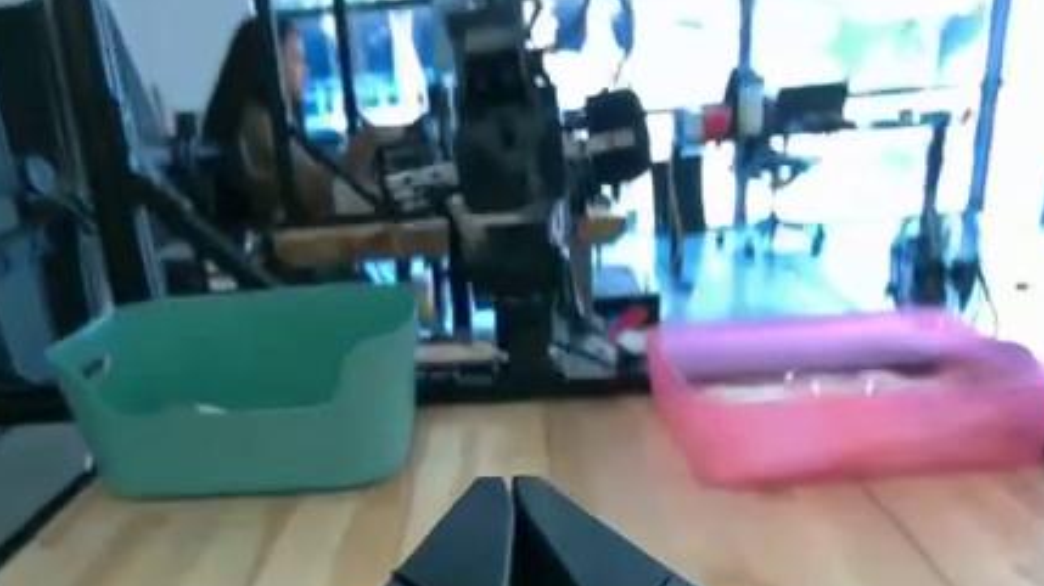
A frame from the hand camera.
the green bin at (174, 365) camera distance: 730 mm
the pink bin at (872, 392) distance from viewpoint: 520 mm
line length the green bin at (174, 365) to the pink bin at (872, 392): 573 mm
the green bin at (174, 365) width: 250 mm
